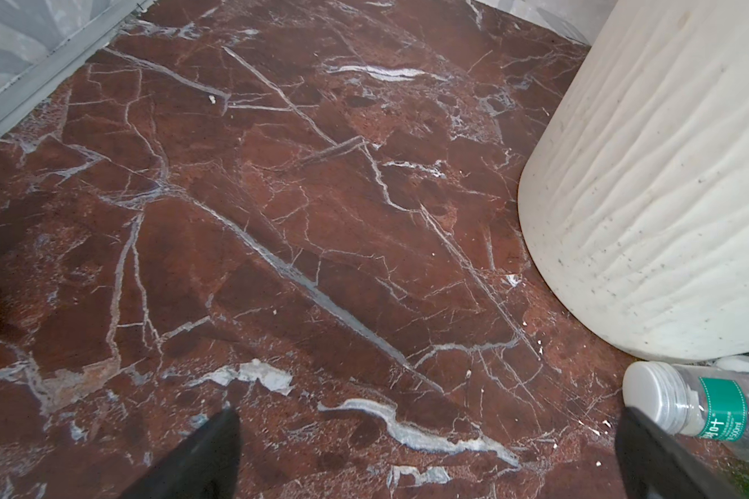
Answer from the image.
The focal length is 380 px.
Input: To look directly at the bin at x=736, y=144, should a person facing the camera head-on turn right or left?
Output: left
Input: In normalised coordinates running from -1 at the left edge to +1 at the right edge, is the bin at x=736, y=144's horizontal coordinate negative or positive?
Output: positive
